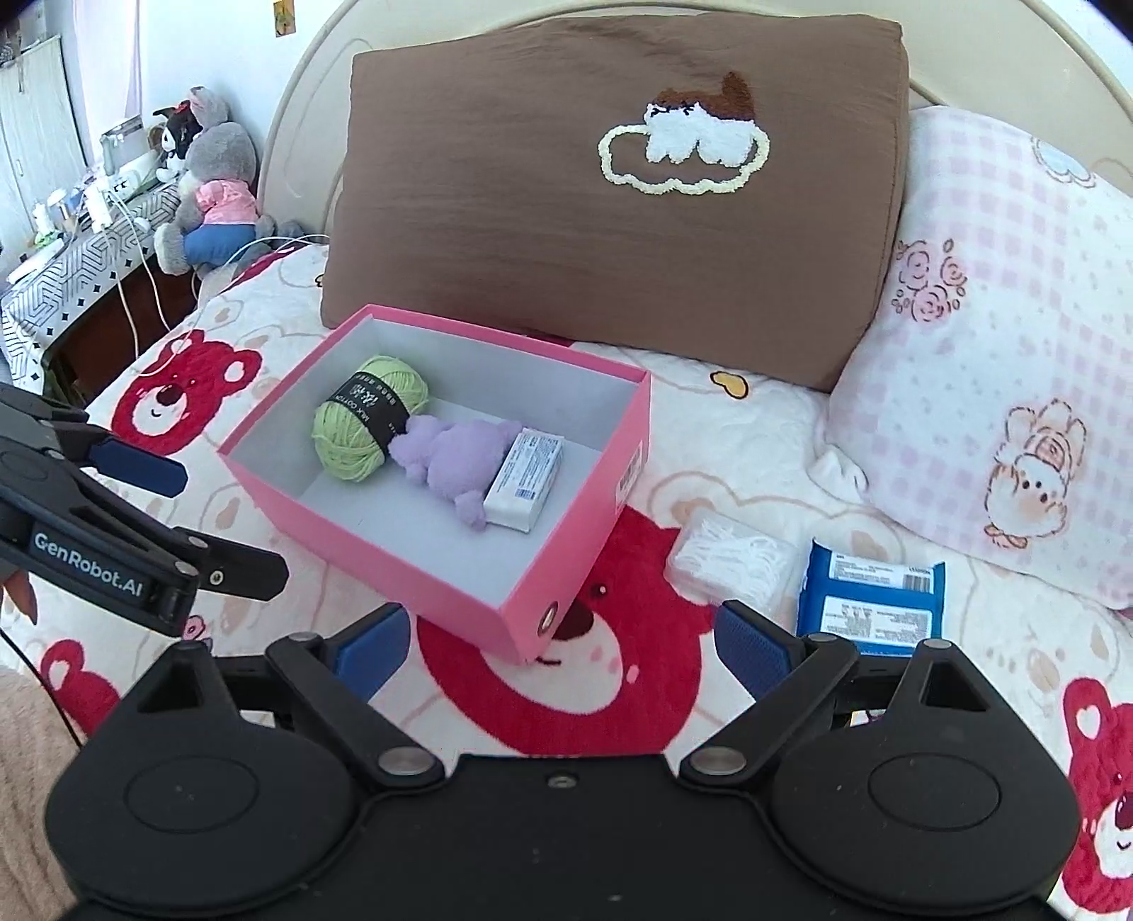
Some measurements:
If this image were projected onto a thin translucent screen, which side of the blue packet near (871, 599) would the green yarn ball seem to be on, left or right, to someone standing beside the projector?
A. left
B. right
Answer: A
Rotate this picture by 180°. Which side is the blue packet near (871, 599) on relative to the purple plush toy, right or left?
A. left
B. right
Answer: A
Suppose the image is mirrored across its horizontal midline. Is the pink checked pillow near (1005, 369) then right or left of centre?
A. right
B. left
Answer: A
